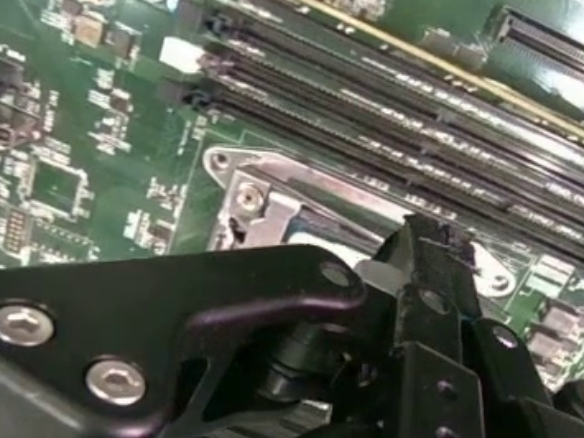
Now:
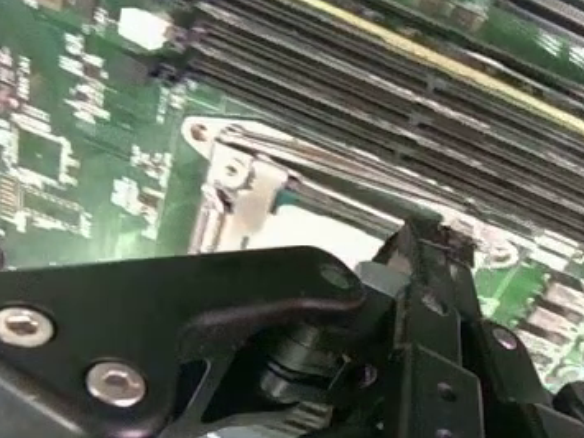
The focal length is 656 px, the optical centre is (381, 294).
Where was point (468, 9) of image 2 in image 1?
[471, 49]
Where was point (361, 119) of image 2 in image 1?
[374, 150]
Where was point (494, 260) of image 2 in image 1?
[493, 290]
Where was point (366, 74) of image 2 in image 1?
[379, 108]
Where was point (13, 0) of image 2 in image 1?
[52, 37]
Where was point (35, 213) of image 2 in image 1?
[41, 247]
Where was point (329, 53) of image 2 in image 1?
[348, 86]
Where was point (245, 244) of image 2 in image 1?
hidden
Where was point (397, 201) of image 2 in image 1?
hidden
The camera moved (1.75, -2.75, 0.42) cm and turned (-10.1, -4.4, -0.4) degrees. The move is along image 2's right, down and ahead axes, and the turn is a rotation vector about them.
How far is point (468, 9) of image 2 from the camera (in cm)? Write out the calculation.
Same point in image 1: (471, 49)
Lens distortion: small
Without the rotation = (471, 49) rotated by (10.1, 4.4, 0.4) degrees = (536, -98)
Shift in y = -98 - 9 = -107 px
Pixels from centre = -98 - 294 = -392 px
Depth = (focal length * move down - pixels from centre * move ahead) / shift = (656 * (-2.75) - (-392) * 0.42) / (-107) = (-1804 - (-164.64)) / (-107) = -1639.36 / (-107) = 15.3 cm
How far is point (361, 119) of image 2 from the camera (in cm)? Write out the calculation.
Same point in image 1: (374, 150)
Lens distortion: small
Without the rotation = (374, 150) rotated by (10.1, 4.4, 0.4) degrees = (427, 22)
Shift in y = 22 - 119 = -97 px
Pixels from centre = 22 - 294 = -272 px
Depth = (focal length * move down - pixels from centre * move ahead) / shift = (656 * (-2.75) - (-272) * 0.42) / (-97) = (-1804 - (-114.24)) / (-97) = -1689.76 / (-97) = 17.4 cm
